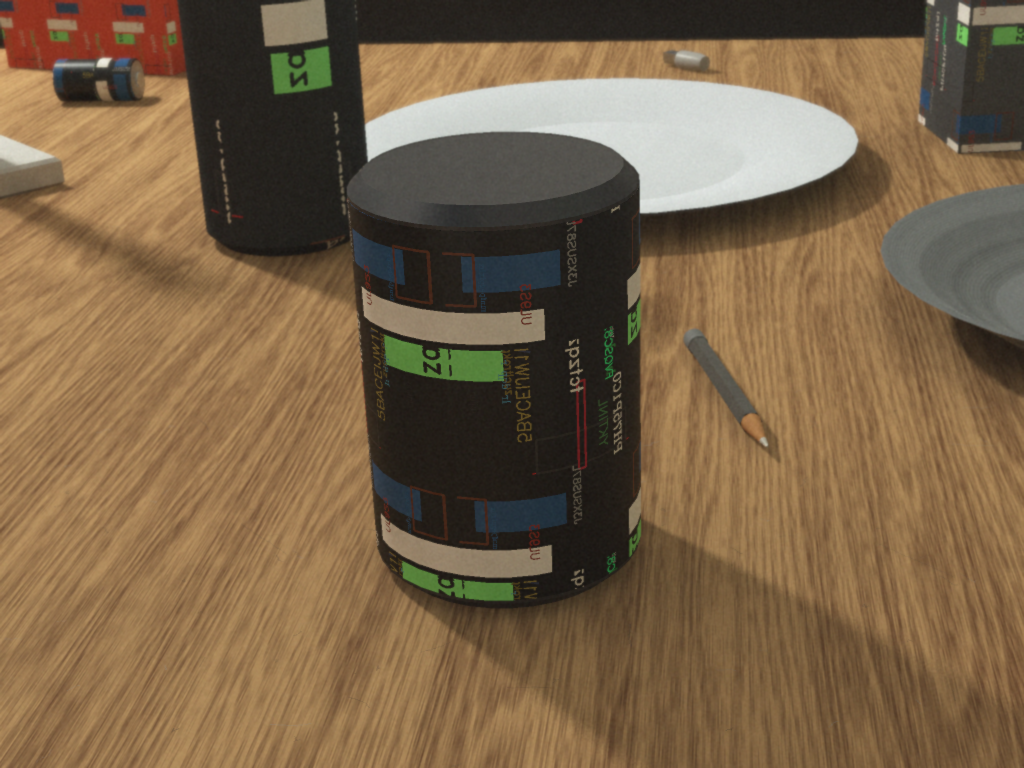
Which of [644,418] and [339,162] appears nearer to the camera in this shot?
[644,418]

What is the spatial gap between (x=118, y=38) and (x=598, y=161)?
70.8cm

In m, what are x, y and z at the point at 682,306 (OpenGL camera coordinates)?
(0.066, 0.030, -0.582)

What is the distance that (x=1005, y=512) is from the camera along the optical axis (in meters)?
0.427

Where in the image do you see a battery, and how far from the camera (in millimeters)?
(98, 79), 922 millimeters

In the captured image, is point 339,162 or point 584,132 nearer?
point 339,162

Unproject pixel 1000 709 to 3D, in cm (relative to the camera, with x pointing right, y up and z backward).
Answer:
(11.3, -7.5, -34.5)

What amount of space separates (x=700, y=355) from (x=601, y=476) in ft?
0.500

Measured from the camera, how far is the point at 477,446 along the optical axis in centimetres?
36.8

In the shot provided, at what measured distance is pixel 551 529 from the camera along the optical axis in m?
0.379

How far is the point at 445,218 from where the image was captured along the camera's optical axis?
0.347 meters

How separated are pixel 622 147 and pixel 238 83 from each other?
235mm

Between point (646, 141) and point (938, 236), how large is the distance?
0.754ft

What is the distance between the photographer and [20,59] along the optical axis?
103.5cm

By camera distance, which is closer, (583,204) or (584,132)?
(583,204)

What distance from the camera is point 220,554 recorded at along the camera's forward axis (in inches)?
16.63

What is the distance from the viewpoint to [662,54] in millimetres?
1002

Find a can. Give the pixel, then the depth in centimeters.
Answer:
(501, 362), 35.8 centimeters

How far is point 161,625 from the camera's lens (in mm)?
390
